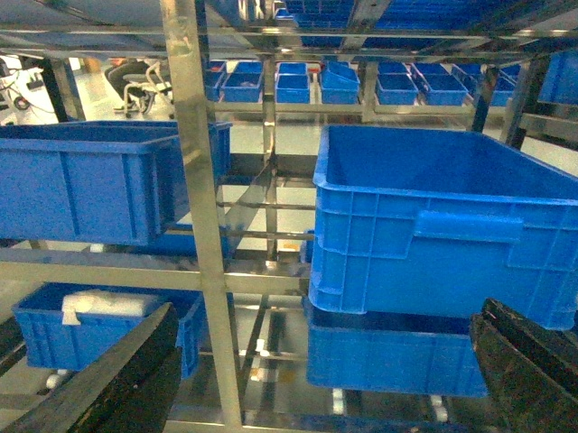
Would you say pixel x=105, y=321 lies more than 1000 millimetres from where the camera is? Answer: no
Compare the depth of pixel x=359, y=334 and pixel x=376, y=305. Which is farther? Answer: pixel x=359, y=334
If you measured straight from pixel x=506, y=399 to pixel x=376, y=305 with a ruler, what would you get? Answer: 358 millimetres
